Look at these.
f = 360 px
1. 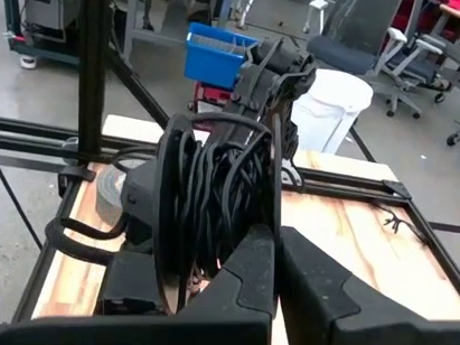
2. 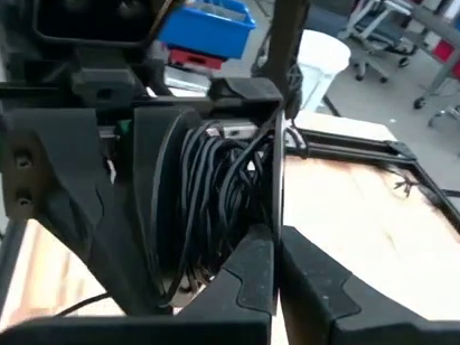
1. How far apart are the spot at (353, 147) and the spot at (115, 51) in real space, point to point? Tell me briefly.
0.7 m
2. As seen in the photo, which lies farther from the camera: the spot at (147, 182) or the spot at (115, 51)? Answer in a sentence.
The spot at (115, 51) is the more distant one.
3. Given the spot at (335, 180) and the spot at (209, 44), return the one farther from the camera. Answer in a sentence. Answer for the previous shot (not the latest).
The more distant is the spot at (209, 44).
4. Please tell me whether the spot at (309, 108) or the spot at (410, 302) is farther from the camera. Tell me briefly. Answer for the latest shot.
Looks like the spot at (309, 108).
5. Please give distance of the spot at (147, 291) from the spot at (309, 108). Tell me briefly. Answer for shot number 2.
About 2.0 m apart.
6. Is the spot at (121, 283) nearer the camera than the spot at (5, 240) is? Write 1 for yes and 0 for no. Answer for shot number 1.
1
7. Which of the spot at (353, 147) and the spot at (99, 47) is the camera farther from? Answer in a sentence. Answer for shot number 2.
It's the spot at (353, 147).
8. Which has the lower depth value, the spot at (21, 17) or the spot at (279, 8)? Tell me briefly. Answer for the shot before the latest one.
The spot at (21, 17), I think.
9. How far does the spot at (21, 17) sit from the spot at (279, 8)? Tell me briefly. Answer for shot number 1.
Somewhere around 3.3 m.
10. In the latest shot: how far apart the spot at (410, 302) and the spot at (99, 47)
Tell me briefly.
0.5 m
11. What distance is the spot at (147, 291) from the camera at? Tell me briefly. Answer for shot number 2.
Estimated at 0.1 m.
